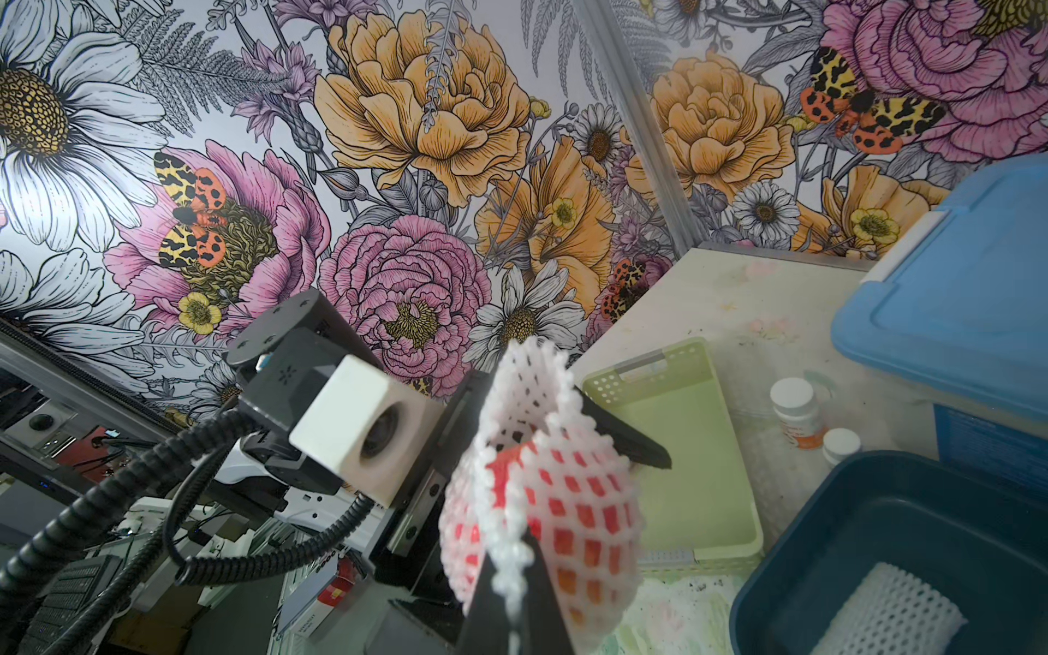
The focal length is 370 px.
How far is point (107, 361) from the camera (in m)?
0.563
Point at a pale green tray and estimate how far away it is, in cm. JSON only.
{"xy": [660, 389], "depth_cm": 61.5}
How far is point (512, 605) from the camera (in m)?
0.069
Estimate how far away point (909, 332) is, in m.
0.297
